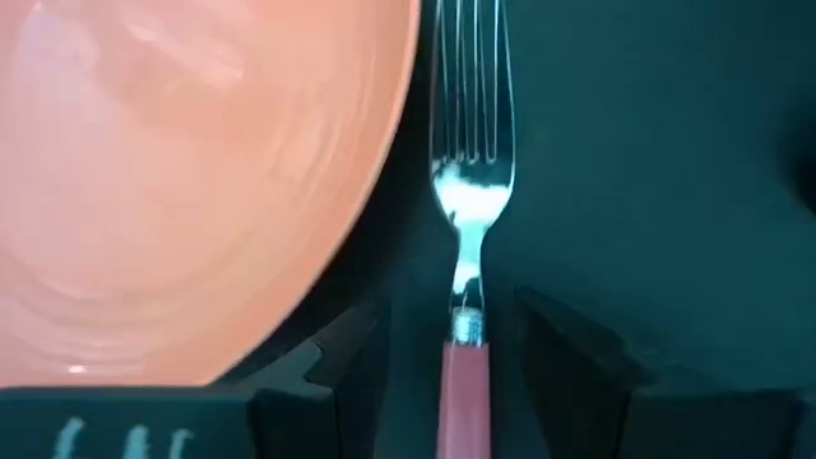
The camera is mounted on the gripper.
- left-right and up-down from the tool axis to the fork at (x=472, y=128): 1 centimetre to the right / 4 centimetres up
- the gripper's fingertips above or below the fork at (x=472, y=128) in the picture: below
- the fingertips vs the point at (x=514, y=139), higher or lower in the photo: lower
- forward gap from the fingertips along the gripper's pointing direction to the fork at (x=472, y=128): 4 centimetres
